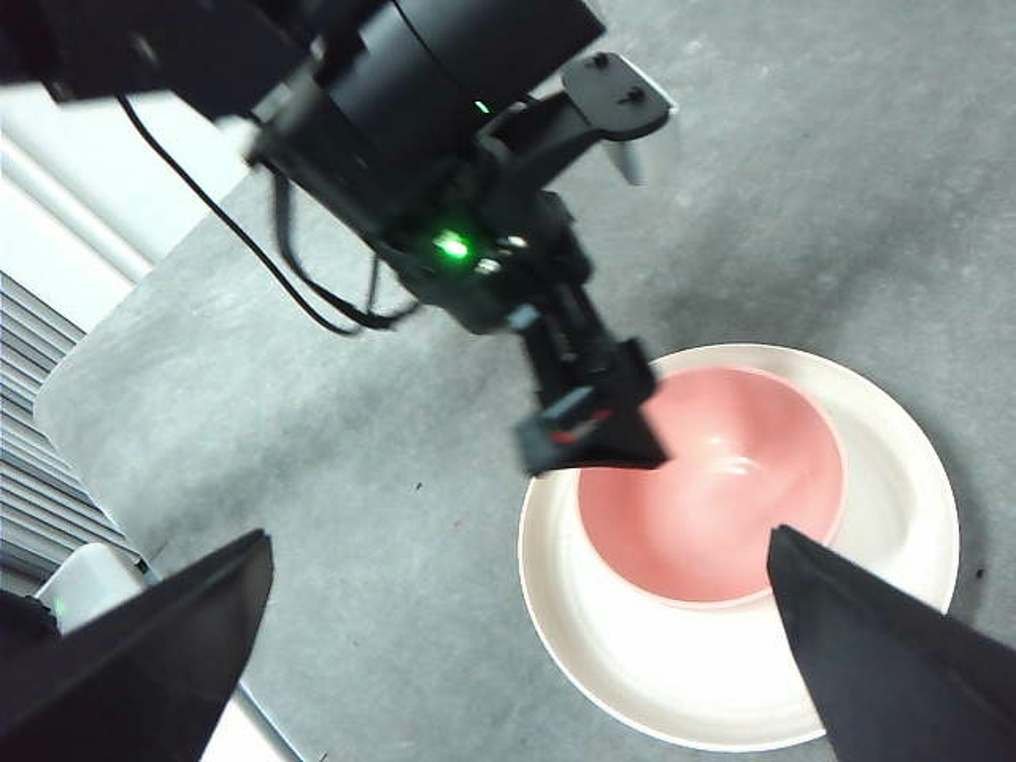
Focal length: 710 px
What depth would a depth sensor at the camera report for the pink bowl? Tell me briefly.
Along the camera's viewing axis, the pink bowl is 36.5 cm out.
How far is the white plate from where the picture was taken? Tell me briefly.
From the viewpoint of this photo, the white plate is 32.0 cm away.
